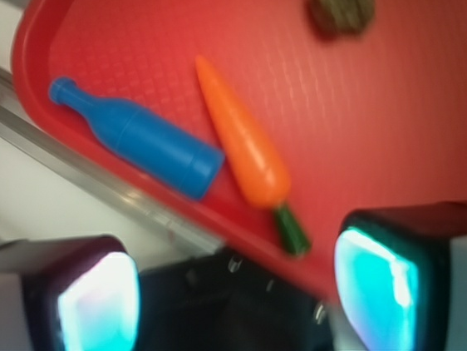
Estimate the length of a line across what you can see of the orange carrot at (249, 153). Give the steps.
Real size ~ 12.6 cm
Opposite edges: (197, 56), (303, 252)
Size in the image = sqrt((303 - 197)**2 + (252 - 56)**2) = 223 px
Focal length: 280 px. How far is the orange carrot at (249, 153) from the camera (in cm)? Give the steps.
Depth = focal length * real size / size in the image = 280 * 12.6 / 223 = 15.8 cm
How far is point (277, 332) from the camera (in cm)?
14.9
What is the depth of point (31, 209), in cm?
17.2
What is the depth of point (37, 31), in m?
0.151
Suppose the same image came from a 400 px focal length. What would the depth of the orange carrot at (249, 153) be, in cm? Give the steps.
Depth = focal length * real size / size in the image = 400 * 12.6 / 223 = 22.6 cm
